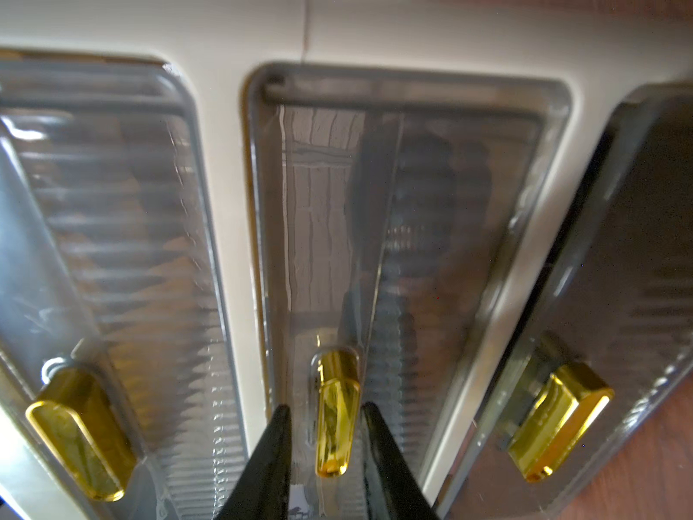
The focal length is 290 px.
Input: sideways move needed to align with the gold handle at (x=574, y=396)? Round it. Answer in a sentence.
Output: Lining my fingers up with the gold handle at (x=574, y=396) takes a sideways move of 8 cm right.
Input: To line the tool tip up with the gold handle at (x=574, y=396), do you move up or down in the image? Answer in a sentence.
Output: The gripper, to aim squarely at the gold handle at (x=574, y=396), must move in the image up.
